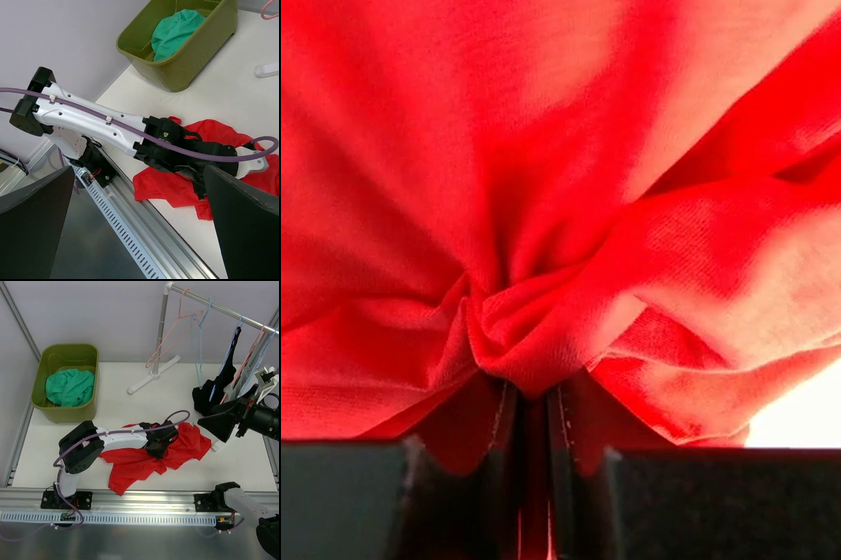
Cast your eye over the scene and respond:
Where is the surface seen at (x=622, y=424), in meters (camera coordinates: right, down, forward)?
(0.009, 0.022, 0.085)

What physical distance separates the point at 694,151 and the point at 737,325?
37 millimetres

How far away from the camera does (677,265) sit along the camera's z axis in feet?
0.352

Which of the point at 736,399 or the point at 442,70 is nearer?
the point at 442,70

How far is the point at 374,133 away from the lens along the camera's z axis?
4.14 inches

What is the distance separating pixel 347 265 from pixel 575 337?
5.4 centimetres

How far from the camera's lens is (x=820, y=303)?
11.9 centimetres

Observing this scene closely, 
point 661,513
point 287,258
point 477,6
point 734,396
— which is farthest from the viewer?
point 734,396

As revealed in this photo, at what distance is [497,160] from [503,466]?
0.062m

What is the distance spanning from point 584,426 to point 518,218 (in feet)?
0.159

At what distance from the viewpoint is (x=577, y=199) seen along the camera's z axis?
0.113m

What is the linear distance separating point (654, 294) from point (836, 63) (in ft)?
0.191

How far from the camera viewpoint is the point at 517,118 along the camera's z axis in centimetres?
10.6

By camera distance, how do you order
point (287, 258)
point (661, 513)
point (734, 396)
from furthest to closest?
point (734, 396), point (287, 258), point (661, 513)

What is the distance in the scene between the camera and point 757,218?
0.360 feet

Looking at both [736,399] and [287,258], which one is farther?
[736,399]

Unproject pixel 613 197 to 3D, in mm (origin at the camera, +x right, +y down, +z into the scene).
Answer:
(10, -16, 112)

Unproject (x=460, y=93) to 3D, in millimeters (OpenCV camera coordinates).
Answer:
(-18, -34, 102)

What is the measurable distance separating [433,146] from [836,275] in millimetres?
86

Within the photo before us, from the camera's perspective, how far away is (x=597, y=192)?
11.2 centimetres

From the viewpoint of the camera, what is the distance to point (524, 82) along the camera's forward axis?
10.3 centimetres

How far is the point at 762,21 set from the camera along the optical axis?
0.340 ft

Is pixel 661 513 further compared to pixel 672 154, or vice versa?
pixel 672 154
